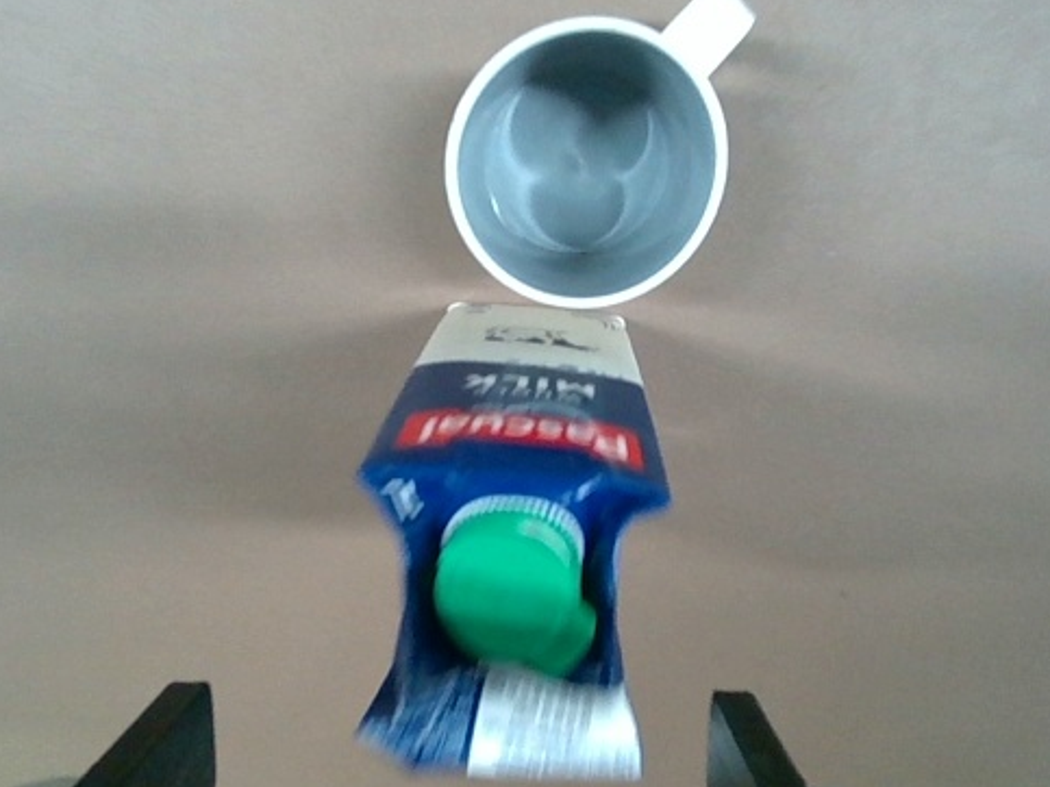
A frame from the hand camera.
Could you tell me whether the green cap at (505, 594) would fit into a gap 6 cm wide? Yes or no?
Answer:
yes
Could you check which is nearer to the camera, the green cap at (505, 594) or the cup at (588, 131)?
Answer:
the green cap
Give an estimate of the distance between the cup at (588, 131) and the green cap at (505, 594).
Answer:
Approximately 213 mm.
